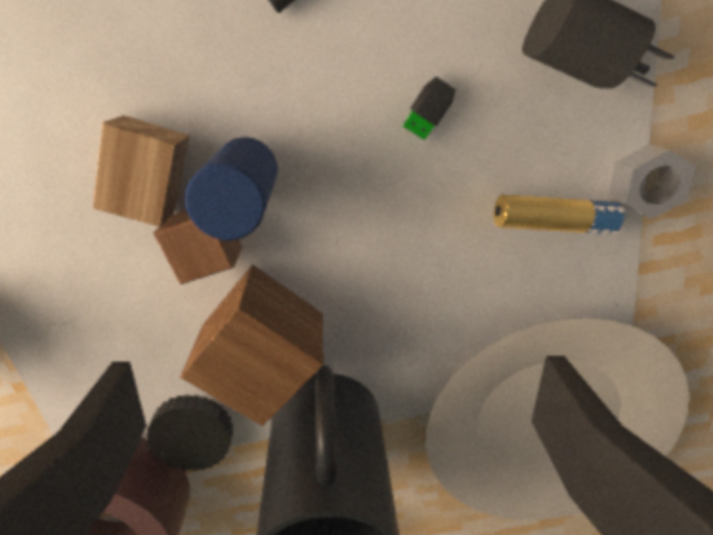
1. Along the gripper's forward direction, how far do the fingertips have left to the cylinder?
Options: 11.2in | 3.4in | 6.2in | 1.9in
3.4in
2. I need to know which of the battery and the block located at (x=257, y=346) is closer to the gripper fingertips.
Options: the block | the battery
the block
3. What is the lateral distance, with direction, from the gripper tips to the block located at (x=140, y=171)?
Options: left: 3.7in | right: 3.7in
left: 3.7in
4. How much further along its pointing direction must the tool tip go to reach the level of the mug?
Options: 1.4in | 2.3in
2.3in
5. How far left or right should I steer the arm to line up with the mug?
right: 0.4in
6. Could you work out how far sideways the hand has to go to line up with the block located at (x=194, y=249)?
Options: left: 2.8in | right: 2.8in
left: 2.8in
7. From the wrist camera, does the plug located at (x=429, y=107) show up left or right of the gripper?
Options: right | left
right
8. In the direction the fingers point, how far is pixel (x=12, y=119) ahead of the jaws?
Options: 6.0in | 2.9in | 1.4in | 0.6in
6.0in
